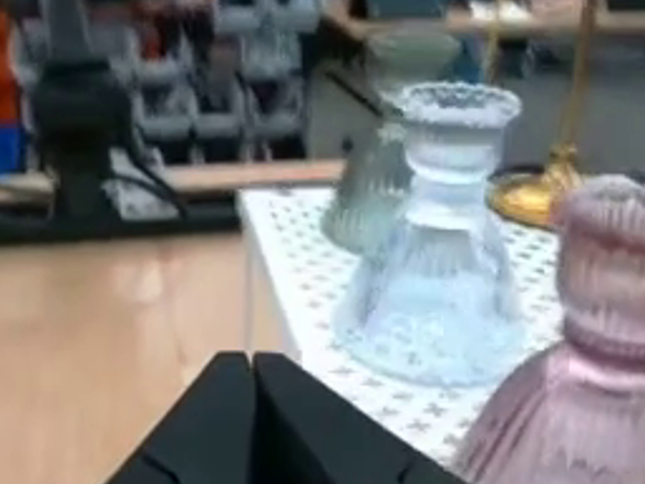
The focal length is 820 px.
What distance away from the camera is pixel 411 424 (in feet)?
0.866

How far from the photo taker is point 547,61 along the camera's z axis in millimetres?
4637

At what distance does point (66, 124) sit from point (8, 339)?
202 mm

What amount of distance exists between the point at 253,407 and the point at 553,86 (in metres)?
4.655

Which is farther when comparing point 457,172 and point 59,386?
point 59,386

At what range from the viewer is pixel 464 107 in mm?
277

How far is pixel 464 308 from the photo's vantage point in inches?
11.44

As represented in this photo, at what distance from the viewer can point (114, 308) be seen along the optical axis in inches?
23.18

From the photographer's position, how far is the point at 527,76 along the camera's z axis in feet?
15.182

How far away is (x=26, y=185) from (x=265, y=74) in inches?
61.88

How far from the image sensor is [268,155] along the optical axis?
2400 mm

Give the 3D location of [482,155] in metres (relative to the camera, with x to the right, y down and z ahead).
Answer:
(0.050, -0.028, 0.277)

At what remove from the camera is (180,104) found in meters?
2.287

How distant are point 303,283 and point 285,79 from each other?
2.036 meters

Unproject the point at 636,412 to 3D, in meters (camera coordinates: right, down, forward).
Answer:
(0.067, 0.037, 0.193)

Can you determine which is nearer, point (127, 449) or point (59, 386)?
point (127, 449)

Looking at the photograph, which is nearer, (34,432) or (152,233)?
(34,432)

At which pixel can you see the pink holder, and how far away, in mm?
[613, 371], 195 mm
